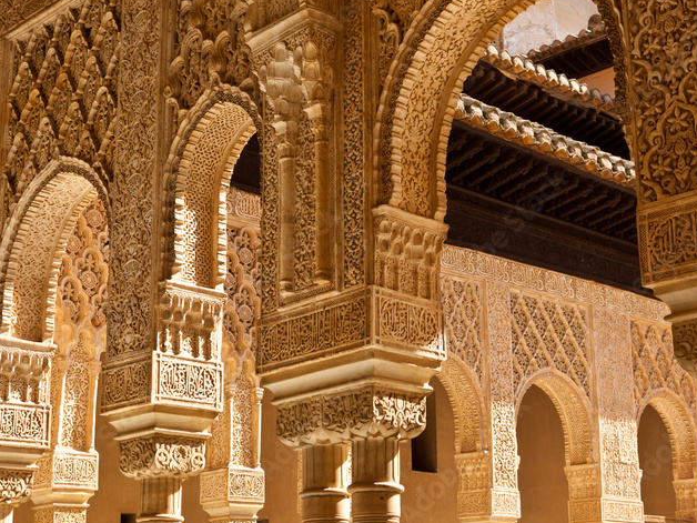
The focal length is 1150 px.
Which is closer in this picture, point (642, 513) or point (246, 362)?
point (246, 362)

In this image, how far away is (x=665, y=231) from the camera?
161 inches

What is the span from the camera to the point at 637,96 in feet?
14.2

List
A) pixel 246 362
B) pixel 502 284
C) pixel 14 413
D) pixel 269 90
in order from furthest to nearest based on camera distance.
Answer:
pixel 502 284 > pixel 246 362 > pixel 14 413 > pixel 269 90

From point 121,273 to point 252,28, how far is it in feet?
5.54

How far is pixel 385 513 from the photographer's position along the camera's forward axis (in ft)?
17.0

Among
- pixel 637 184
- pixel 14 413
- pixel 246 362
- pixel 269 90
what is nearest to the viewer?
pixel 637 184

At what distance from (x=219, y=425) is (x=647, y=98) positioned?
20.4ft

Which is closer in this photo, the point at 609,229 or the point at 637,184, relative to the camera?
the point at 637,184

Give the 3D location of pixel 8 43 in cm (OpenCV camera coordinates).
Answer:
(-242, -155, 825)

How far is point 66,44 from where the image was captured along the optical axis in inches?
305

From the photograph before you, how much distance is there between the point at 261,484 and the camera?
9751mm

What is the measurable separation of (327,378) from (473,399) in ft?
20.6

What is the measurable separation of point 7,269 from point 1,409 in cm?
92

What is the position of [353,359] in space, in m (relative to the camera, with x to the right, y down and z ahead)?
(0.02, 0.44, 5.22)

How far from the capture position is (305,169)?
5.62 metres

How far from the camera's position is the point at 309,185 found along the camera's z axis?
5.58 meters

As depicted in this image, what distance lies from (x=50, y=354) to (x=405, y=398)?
342 centimetres

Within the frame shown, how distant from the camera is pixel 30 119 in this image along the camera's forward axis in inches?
309

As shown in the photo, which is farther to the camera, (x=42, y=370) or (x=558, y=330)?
(x=558, y=330)

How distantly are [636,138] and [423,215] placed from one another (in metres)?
1.41

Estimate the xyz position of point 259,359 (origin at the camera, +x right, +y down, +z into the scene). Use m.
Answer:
(-0.44, 0.48, 5.65)

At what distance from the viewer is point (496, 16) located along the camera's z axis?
17.7 feet
